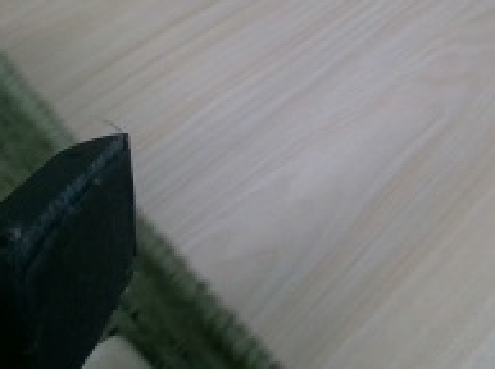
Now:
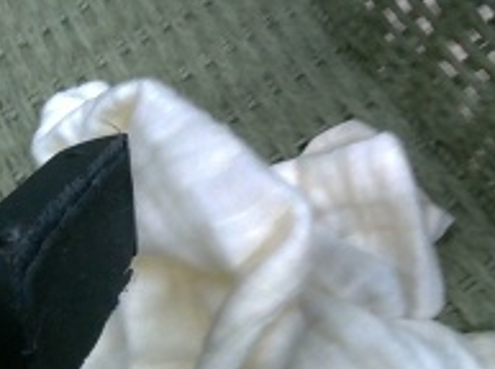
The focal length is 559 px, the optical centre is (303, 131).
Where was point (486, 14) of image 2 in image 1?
hidden
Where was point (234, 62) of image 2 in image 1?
hidden
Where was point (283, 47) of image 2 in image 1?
hidden
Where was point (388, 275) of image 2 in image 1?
out of view
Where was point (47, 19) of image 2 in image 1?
out of view
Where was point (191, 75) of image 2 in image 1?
out of view
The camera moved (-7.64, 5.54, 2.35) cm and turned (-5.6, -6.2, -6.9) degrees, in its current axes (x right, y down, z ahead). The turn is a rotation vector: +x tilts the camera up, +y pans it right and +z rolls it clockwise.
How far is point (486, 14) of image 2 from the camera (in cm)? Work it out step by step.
Match in image 1: hidden, so can't triangulate
Estimated depth ≈ 14.9 cm
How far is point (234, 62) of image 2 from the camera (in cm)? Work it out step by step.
Match in image 1: hidden, so can't triangulate
Estimated depth ≈ 22.9 cm
